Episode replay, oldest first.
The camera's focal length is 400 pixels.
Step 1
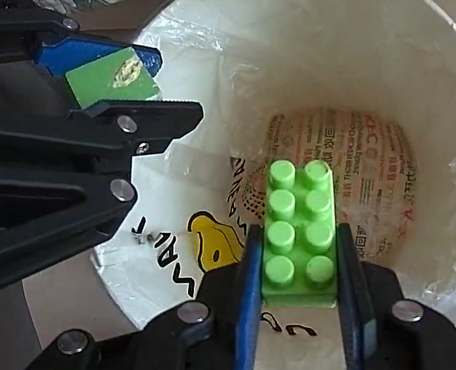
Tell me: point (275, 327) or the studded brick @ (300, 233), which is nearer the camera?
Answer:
The studded brick @ (300, 233).
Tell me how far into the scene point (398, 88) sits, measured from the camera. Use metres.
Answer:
0.287 m.
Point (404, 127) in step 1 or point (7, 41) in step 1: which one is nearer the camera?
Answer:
Point (7, 41) in step 1.
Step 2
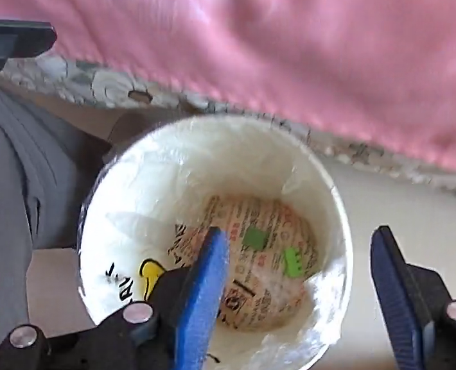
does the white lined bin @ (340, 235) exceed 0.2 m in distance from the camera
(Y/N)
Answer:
Y.
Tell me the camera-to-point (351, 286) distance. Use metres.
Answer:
0.558 m.
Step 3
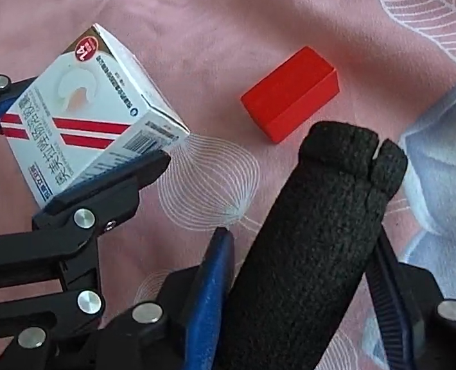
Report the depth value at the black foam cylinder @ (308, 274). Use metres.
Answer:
0.093 m.
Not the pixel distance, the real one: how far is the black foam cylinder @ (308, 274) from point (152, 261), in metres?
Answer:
0.107 m.
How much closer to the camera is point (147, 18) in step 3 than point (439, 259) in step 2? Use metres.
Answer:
0.310 m.
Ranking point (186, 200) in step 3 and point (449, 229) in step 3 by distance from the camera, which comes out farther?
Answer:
Point (186, 200) in step 3.
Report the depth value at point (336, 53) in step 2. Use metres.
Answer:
0.171 m.
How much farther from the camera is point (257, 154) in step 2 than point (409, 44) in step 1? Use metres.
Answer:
0.211 m.
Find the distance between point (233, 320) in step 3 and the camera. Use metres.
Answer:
0.097 m.
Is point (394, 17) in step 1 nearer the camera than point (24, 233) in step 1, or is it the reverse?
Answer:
Point (24, 233) in step 1.
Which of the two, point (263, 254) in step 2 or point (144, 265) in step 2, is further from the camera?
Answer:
Point (263, 254) in step 2.
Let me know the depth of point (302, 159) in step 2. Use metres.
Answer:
0.328 m.
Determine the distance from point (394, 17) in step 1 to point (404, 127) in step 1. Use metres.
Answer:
0.189 m.
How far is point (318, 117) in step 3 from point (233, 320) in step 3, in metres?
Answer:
0.106 m.
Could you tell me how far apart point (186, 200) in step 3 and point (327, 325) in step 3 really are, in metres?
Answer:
0.104 m.
